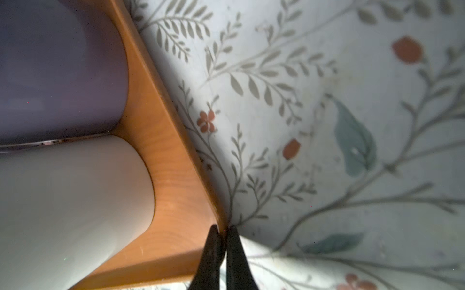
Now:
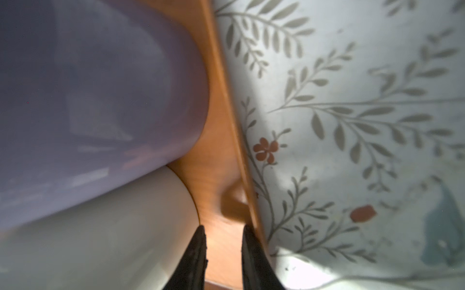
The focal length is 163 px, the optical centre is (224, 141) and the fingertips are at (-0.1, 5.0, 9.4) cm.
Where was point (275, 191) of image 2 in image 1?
[222, 156]
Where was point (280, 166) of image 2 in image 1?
[220, 131]
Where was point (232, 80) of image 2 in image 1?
[168, 71]
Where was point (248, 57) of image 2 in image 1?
[175, 49]
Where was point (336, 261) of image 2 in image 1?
[288, 206]
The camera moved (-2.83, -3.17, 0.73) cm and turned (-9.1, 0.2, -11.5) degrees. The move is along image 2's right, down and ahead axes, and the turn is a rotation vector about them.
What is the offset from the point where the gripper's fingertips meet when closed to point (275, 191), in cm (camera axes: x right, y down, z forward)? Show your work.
In image 1: (222, 156)
Lens distortion: small
Without the rotation = (222, 156) rotated by (9.1, -0.2, 11.5) degrees = (221, 129)
Parallax in y = 129 - 191 = -62 px
Pixels from centre = 129 - 141 = -12 px
Depth = (focal length × move down - pixels from centre × move ahead) / parallax = (163 × (-3.17) - (-12) × 0.73) / (-62) = (-516.71 - (-8.76)) / (-62) = -507.95 / (-62) = 8.2 cm
Right of the camera = (x - centre x) × depth / focal length = (275 - 224) × 8.2 / 163 = 2.6 cm
Down from the camera = (y - centre y) × depth / focal length = (191 - 141) × 8.2 / 163 = 2.5 cm
From the fingertips = (right, down, depth) - fingertips = (2.6, 2.5, 8.2) - (-0.1, 5.0, 9.4) = (2.7, -2.5, -1.2) cm
Between the fingers? no
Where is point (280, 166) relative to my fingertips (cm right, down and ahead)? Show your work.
In image 1: (220, 131)
Lens distortion: small
Without the rotation = (220, 131) rotated by (9.1, -0.2, 11.5) degrees = (224, 104)
Parallax in y = 104 - 166 = -62 px
Pixels from centre = 104 - 141 = -37 px
Depth = (focal length × move down - pixels from centre × move ahead) / parallax = (163 × (-3.17) - (-37) × 0.73) / (-62) = (-516.71 - (-27.01)) / (-62) = -489.7 / (-62) = 7.9 cm
Right of the camera = (x - centre x) × depth / focal length = (280 - 224) × 7.9 / 163 = 2.7 cm
Down from the camera = (y - centre y) × depth / focal length = (166 - 141) × 7.9 / 163 = 1.2 cm
From the fingertips = (right, down, depth) - fingertips = (2.7, 1.2, 7.9) - (-0.1, 5.0, 9.4) = (2.8, -3.8, -1.5) cm
Between the fingers? no
